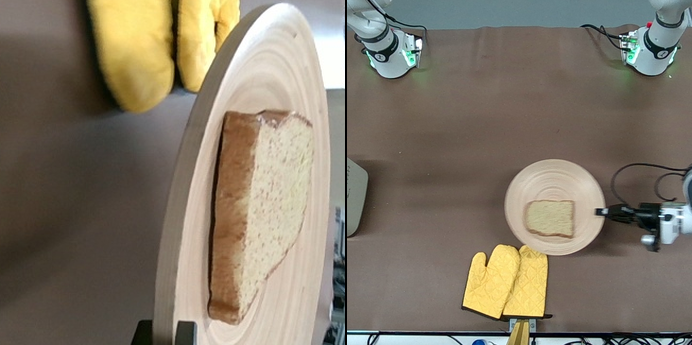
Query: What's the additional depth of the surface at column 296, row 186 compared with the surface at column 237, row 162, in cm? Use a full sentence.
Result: The distance from the camera to the surface at column 296, row 186 minus the distance to the surface at column 237, row 162 comes out to 6cm.
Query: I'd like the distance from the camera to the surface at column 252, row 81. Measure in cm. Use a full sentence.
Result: Judging by eye, the surface at column 252, row 81 is 23cm from the camera.
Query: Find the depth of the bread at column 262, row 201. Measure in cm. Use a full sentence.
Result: The range from the camera to the bread at column 262, row 201 is 21cm.
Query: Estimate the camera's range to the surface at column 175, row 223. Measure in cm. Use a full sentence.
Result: The depth of the surface at column 175, row 223 is 14cm.
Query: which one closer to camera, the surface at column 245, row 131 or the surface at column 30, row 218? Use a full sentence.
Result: Out of the surface at column 245, row 131 and the surface at column 30, row 218, closest to the camera is the surface at column 245, row 131.
